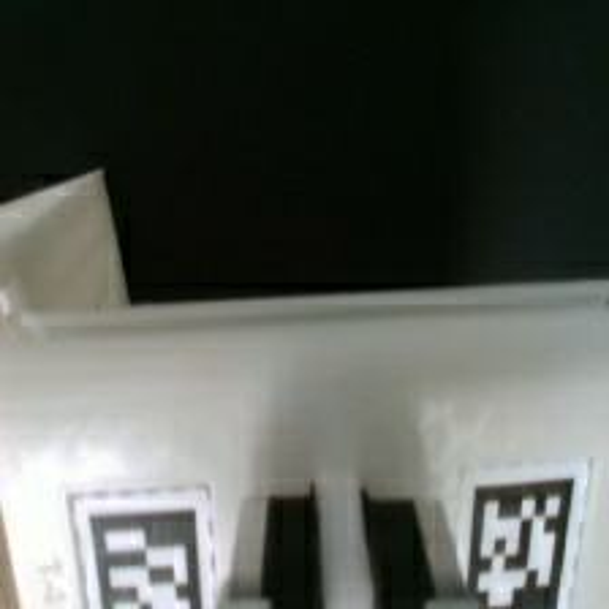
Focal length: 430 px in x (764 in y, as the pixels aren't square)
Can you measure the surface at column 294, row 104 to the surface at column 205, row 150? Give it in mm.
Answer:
They're about 28 millimeters apart.
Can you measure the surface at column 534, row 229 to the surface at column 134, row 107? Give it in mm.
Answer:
They're about 125 millimeters apart.
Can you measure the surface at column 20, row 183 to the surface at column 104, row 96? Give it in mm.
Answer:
They're about 30 millimeters apart.
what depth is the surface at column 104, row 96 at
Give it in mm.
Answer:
About 125 millimeters from the camera.
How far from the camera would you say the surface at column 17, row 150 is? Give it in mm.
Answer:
Roughly 126 millimeters.
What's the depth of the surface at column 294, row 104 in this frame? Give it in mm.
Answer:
It's roughly 128 millimeters from the lens.
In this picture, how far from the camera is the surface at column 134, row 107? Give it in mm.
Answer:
126 millimeters or so.
